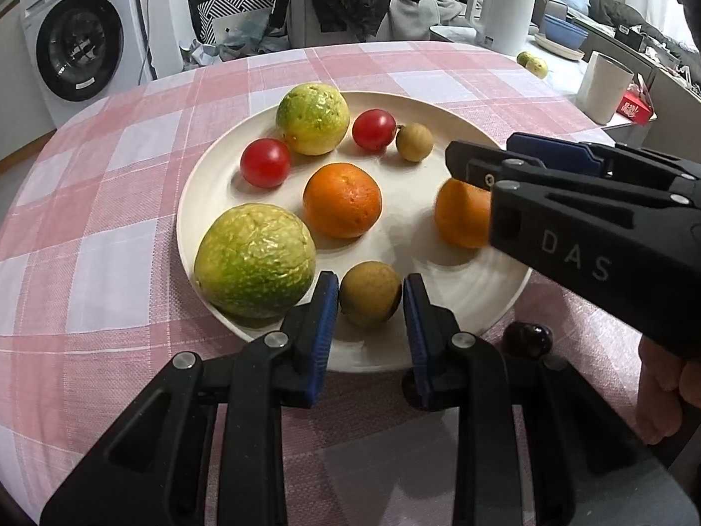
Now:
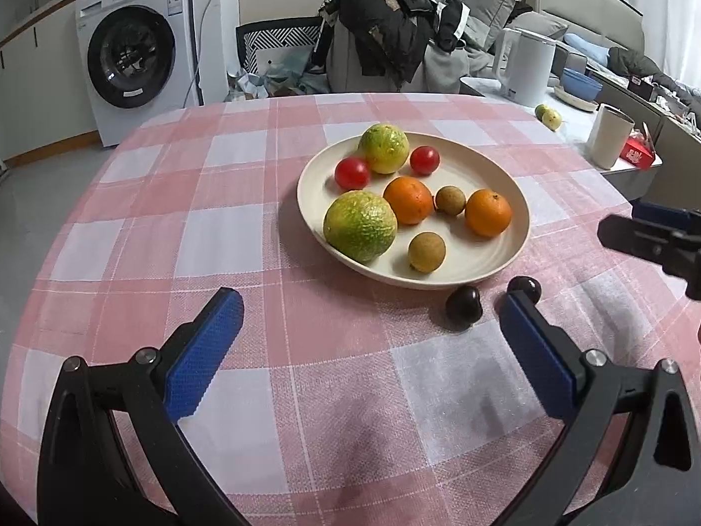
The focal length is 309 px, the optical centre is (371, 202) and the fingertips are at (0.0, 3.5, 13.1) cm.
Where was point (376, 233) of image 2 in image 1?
[273, 284]
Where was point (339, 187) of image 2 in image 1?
[249, 184]
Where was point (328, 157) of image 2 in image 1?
[239, 140]
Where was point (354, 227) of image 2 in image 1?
[233, 281]
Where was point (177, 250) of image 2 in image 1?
[68, 294]
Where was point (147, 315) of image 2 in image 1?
[43, 385]
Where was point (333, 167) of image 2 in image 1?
[239, 156]
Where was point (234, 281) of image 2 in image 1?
[120, 340]
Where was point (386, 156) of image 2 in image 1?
[311, 132]
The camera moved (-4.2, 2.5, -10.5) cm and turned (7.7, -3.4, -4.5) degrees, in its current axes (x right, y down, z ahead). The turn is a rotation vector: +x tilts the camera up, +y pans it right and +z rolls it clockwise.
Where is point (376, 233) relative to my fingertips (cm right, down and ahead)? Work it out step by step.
Match in image 1: (273, 284)
Lens distortion: small
Corrected for the turn = (273, 284) rotated by (-7.7, 3.4, 4.5) degrees = (281, 321)
Disparity in x = 281 - 376 = -95 px
Pixels from centre = 281 - 371 = -90 px
Depth = (focal length * move right - pixels from centre * move ahead) / disparity = (309 * (-4.2) - (-90) * (-10.5)) / (-95) = (-1297.8 - 945) / (-95) = -2242.8 / (-95) = 23.6 cm
Right of the camera = (x - centre x) * depth / focal length = (376 - 371) * 23.6 / 309 = 0.4 cm
Down from the camera = (y - centre y) * depth / focal length = (233 - 202) * 23.6 / 309 = 2.4 cm
From the fingertips = (right, down, depth) - fingertips = (0.4, 2.4, 23.6) - (0.0, 3.5, 13.1) = (0.4, -1.1, 10.5) cm
Would closing now pinch that exact spot? no
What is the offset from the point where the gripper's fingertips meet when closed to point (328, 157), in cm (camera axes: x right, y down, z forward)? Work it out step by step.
Match in image 1: (239, 140)
Lens distortion: too large to triangulate
Depth by eye: about 33.9 cm
Right of the camera = (x - centre x) * depth / focal length = (328 - 371) * 33.9 / 309 = -4.7 cm
Down from the camera = (y - centre y) * depth / focal length = (157 - 202) * 33.9 / 309 = -4.9 cm
From the fingertips = (right, down, depth) - fingertips = (-4.7, -4.9, 33.9) - (0.0, 3.5, 13.1) = (-4.7, -8.4, 20.8) cm
Would closing now pinch that exact spot? no
